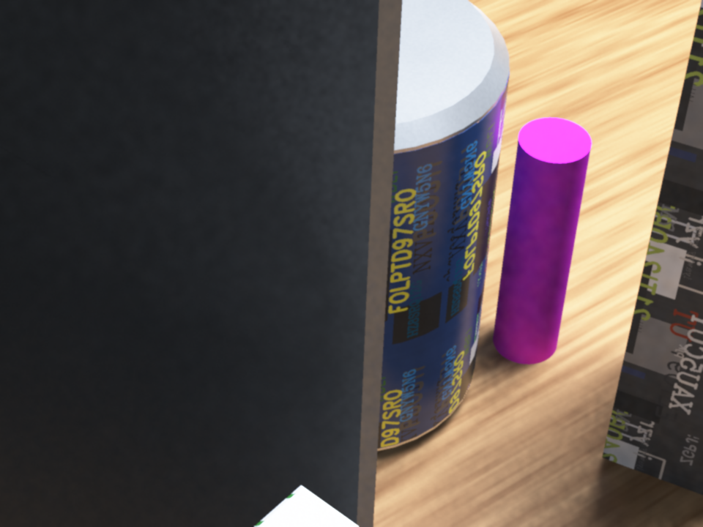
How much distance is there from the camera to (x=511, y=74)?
526mm

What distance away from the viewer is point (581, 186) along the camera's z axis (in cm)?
38.3

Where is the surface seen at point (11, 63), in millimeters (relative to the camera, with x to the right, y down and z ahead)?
(-40, -24, 175)

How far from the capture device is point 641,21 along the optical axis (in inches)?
21.73

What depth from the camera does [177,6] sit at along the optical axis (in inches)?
6.32

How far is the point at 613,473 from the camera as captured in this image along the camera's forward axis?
15.56 inches

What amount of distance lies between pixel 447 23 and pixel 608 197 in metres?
0.143

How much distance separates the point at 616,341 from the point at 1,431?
0.793ft

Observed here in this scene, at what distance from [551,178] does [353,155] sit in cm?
21.7

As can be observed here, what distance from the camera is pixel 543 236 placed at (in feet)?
1.279

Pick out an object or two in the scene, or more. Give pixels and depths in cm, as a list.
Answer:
- cylinder (540,238): 39.1 cm

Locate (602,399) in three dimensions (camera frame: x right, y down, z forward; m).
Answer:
(0.070, 0.038, 0.414)

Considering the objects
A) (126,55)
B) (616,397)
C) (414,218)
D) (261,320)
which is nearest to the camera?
(126,55)

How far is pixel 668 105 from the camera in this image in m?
0.514

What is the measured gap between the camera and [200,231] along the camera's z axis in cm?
18.3

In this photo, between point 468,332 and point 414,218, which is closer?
point 414,218

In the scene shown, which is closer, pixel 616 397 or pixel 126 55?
pixel 126 55

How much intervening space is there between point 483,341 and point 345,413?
237mm
